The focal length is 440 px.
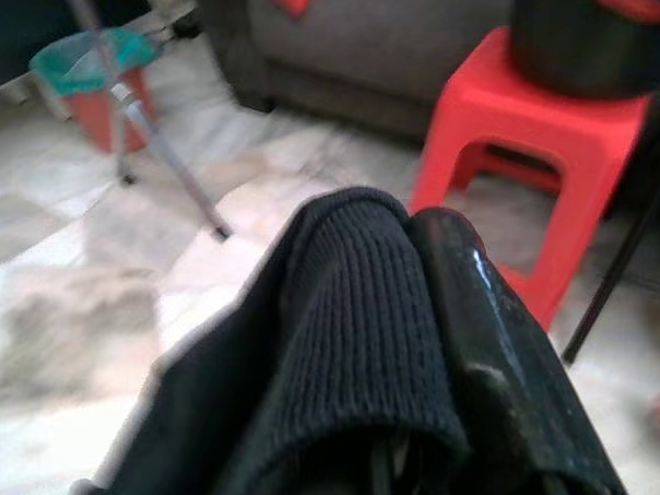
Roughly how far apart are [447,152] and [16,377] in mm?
910

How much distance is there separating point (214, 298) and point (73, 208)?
518 millimetres

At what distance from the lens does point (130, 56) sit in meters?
1.142

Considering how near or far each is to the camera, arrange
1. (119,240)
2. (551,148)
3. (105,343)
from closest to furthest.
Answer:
(551,148), (105,343), (119,240)

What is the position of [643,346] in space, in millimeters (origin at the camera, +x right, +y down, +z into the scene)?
(611, 194, 855)

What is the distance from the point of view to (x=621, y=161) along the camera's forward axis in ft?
1.984

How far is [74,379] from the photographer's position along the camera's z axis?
33.61 inches

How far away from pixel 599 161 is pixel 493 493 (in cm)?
66.5

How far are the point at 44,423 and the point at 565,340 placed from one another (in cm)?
99.3

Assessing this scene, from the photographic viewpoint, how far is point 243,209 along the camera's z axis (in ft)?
3.756

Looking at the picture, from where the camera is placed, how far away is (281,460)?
7.2 cm

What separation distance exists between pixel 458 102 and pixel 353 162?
0.592 metres

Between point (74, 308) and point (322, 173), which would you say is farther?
point (322, 173)

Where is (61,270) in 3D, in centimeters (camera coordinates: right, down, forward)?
(-62.0, 5.3, 102.7)

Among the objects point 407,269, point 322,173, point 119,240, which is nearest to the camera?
point 407,269

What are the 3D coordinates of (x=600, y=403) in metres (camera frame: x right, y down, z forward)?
(0.490, 0.283, 0.793)

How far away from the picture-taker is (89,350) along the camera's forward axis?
2.930ft

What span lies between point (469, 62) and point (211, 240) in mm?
688

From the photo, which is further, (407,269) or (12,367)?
(12,367)

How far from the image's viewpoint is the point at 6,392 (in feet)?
2.769

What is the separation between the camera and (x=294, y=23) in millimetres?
1062

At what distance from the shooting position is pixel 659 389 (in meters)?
0.804

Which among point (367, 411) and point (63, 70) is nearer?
point (367, 411)
